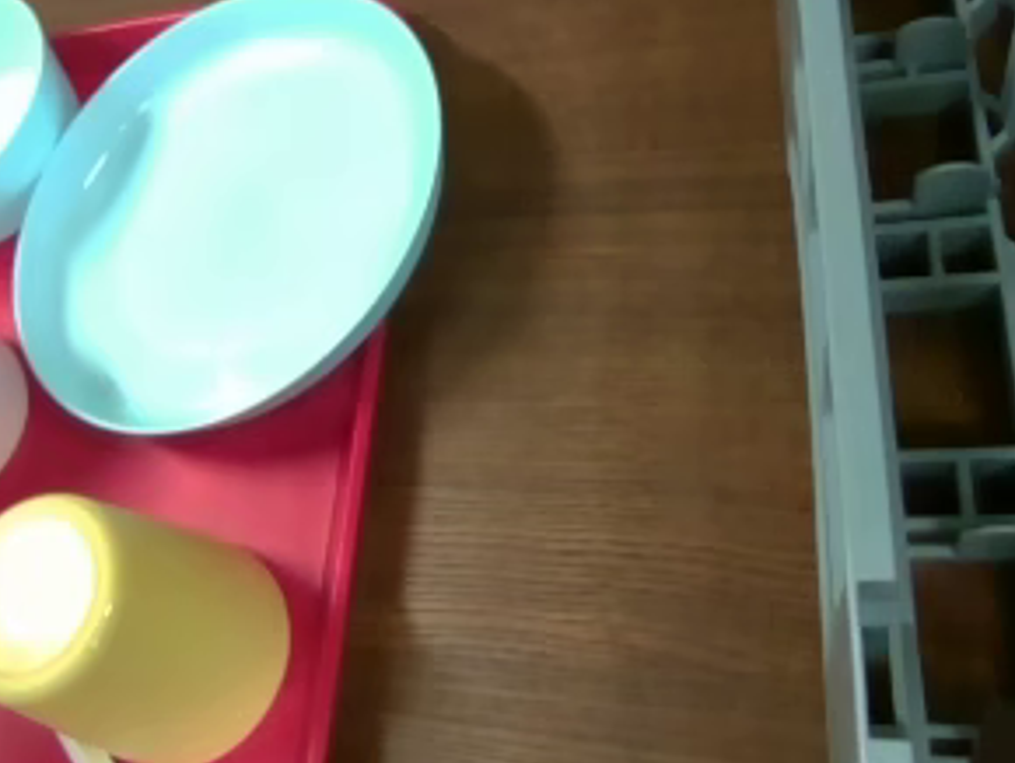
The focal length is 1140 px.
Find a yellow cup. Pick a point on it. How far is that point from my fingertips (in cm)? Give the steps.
Where the fingertips would meet: pixel (421, 746), depth ≈ 9.5 cm
Yellow cup: pixel (120, 614), depth ≈ 29.3 cm
Forward = object depth - fingertip depth = 29.3 - 9.5 = 19.8 cm
Right of the fingertips ≈ -7.8 cm
Down from the fingertips ≈ 3.9 cm
Straight-line distance = √(forward² + right² + down²) = √(19.8² + (-7.8)² + 3.9²) = 21.6 cm
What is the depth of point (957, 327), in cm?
32.9
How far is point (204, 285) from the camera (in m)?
0.425
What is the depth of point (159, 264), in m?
0.437
